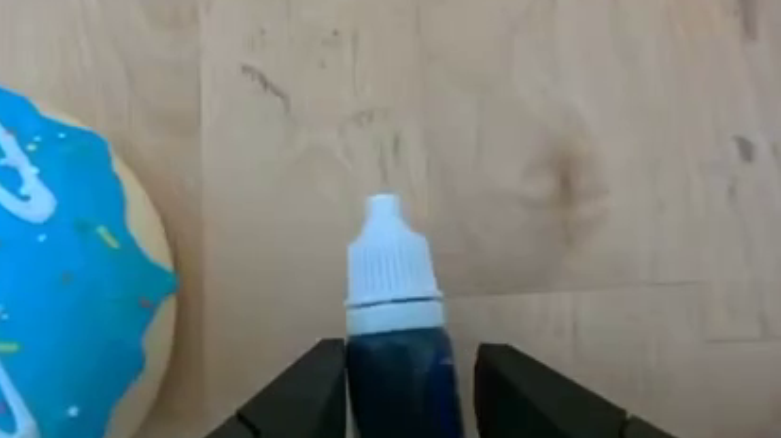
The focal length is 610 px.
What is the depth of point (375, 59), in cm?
12.3
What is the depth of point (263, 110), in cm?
12.7
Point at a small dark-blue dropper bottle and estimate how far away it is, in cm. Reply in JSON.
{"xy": [398, 346], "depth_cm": 9.7}
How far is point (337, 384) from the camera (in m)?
0.087
